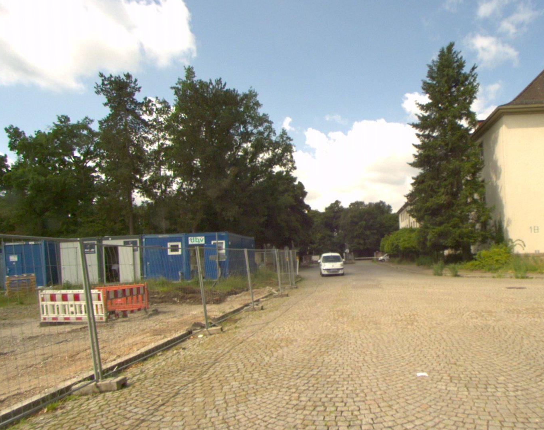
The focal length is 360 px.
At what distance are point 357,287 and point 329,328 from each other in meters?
8.80

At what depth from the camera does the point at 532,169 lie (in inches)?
968

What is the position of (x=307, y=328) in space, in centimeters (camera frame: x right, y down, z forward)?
(88, 270, 841)

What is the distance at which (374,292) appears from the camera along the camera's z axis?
1385 centimetres

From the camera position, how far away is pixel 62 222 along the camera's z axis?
2558 inches

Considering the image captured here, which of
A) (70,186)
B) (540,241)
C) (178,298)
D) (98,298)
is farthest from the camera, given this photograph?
(70,186)

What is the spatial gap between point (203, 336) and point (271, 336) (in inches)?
57.7

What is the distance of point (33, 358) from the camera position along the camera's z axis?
9155 mm

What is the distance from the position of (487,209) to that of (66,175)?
181 ft

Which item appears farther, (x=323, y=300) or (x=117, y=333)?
(x=323, y=300)

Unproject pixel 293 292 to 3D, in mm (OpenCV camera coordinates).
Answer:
(1157, 3753, 17393)

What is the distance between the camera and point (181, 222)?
4226 centimetres

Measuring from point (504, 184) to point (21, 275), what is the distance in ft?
107

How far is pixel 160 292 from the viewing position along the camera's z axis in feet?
57.9

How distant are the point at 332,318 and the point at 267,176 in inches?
1449

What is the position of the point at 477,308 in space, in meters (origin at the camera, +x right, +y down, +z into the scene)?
(5.56, 2.48, 8.75)

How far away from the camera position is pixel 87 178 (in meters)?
60.9

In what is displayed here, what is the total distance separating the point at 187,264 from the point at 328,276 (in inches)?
425

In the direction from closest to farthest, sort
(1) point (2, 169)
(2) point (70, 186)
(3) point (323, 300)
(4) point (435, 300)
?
(4) point (435, 300), (3) point (323, 300), (2) point (70, 186), (1) point (2, 169)

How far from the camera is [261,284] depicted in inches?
843

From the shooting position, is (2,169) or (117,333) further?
(2,169)

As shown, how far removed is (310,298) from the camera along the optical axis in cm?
1441

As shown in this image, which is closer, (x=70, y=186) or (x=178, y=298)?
(x=178, y=298)
